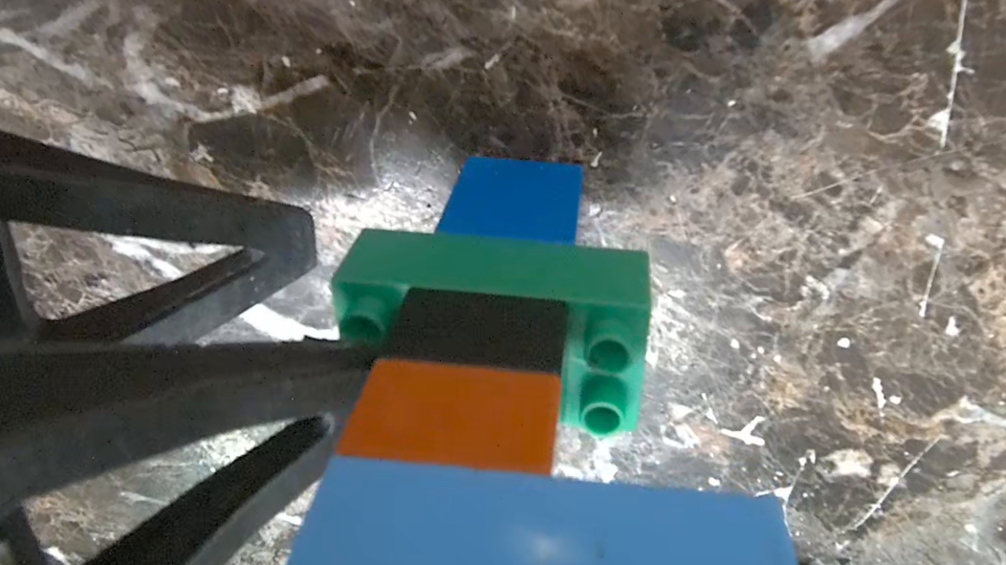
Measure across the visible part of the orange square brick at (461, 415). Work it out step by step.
Physical size ≈ 3.2 cm
Opposite edges: (356, 406), (557, 424)
Size in pixels = √((557 − 356)² + (424 − 406)²) = 202 px
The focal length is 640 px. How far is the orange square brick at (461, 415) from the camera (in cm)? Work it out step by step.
Depth = focal length × physical size ÷ size in pixels = 640 × 3.2 ÷ 202 = 10.1 cm
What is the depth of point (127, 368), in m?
0.09
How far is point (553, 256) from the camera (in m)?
0.14
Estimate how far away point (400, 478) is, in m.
0.09
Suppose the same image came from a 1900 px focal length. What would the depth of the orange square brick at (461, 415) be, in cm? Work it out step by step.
Depth = focal length × physical size ÷ size in pixels = 1900 × 3.2 ÷ 202 = 30.1 cm
